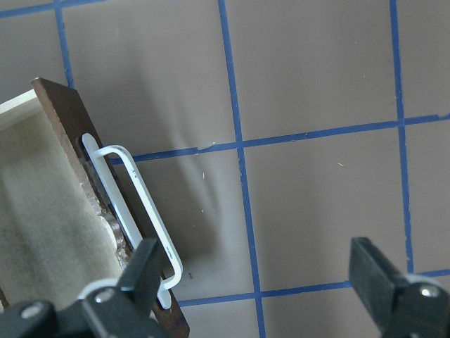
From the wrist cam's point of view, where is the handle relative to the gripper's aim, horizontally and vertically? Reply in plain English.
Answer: Roughly 15.4 cm to the left and 1.6 cm up.
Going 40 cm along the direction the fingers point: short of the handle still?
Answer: no
